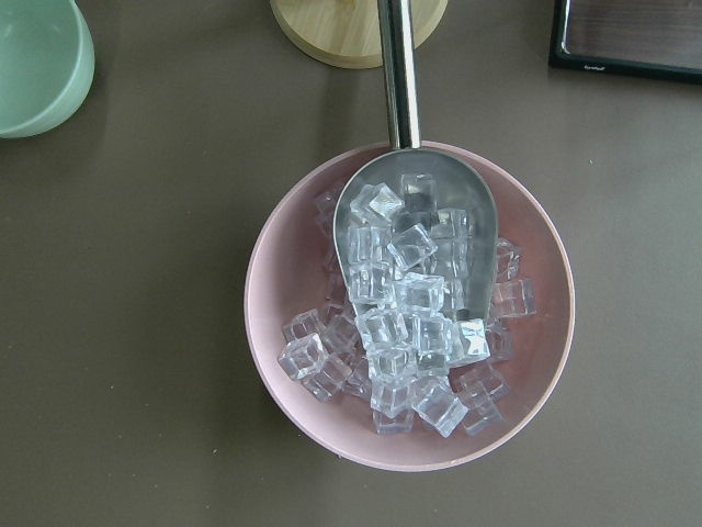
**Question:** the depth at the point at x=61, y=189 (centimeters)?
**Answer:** about 41.7 cm

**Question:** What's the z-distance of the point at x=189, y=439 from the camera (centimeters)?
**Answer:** about 39.7 cm

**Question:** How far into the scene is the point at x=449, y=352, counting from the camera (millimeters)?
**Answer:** about 303 mm

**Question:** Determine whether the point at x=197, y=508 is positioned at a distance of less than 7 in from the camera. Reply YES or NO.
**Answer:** NO

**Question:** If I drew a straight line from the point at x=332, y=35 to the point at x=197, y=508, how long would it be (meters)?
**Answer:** about 0.387 m

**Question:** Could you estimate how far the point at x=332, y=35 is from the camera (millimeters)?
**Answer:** about 406 mm

